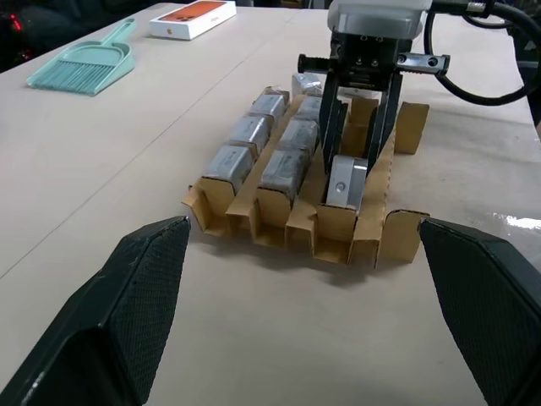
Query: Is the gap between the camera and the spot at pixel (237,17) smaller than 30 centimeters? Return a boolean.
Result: False
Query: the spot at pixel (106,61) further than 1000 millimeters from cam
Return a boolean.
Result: False
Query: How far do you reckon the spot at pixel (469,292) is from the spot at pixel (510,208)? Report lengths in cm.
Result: 23 centimeters.
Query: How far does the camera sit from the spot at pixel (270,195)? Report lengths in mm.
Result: 228 millimeters.
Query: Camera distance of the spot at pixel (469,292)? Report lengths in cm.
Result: 8 centimeters.
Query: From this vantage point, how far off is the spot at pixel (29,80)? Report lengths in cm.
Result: 53 centimeters.
